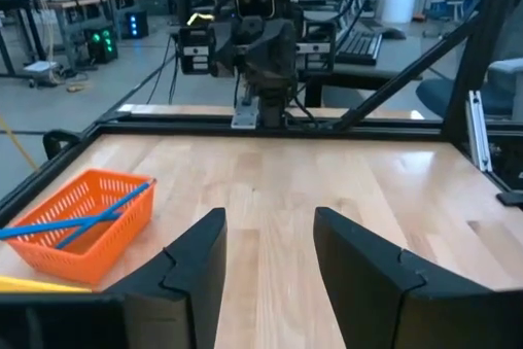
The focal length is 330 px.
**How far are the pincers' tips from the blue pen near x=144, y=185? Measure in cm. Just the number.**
35.5

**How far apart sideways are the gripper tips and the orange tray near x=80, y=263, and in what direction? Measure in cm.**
left by 17.3

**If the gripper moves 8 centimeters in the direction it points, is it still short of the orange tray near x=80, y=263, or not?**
Yep.

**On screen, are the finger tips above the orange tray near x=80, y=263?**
Yep.

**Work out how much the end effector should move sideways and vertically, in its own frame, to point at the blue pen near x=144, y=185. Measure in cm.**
left by 13.9 and down by 11.7

